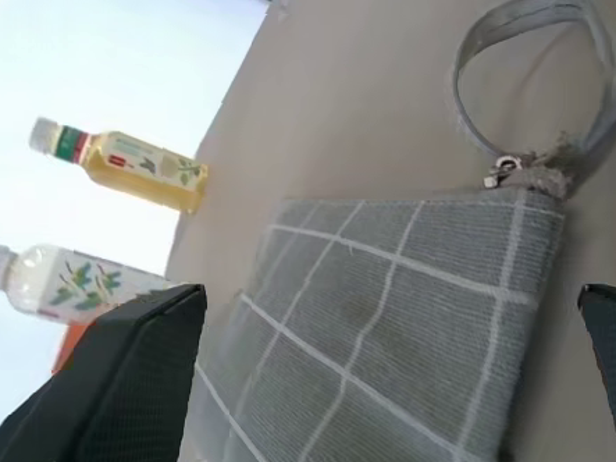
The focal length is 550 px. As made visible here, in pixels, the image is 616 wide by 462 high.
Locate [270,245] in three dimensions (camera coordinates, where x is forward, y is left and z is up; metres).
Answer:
(0.290, 0.019, -0.008)

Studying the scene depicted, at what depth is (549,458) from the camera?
104mm

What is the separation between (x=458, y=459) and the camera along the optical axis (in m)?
0.122

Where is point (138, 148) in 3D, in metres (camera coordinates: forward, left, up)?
(0.656, 0.197, 0.096)

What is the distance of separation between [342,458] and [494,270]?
7.3 centimetres

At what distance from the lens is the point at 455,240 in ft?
0.493

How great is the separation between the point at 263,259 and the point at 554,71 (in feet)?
0.591

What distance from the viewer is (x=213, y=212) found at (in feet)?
1.885

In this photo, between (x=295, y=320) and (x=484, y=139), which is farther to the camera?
(x=295, y=320)

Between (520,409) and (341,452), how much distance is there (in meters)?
0.064

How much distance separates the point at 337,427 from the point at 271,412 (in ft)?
0.145

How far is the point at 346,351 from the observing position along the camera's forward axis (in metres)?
0.181

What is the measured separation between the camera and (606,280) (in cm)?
10.7

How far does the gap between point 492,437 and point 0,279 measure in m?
0.452

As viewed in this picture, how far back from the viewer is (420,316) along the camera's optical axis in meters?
0.155

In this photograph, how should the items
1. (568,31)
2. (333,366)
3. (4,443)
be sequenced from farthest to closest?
(333,366) → (568,31) → (4,443)

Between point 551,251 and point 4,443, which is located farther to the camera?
point 551,251

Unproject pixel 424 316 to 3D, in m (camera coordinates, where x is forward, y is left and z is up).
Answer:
(0.153, -0.033, -0.024)

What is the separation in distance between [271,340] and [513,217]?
12.9cm

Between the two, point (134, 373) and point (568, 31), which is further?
point (568, 31)

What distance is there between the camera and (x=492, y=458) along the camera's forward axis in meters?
0.116

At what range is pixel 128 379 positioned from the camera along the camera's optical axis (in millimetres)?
70

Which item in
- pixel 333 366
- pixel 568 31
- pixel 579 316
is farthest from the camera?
pixel 333 366
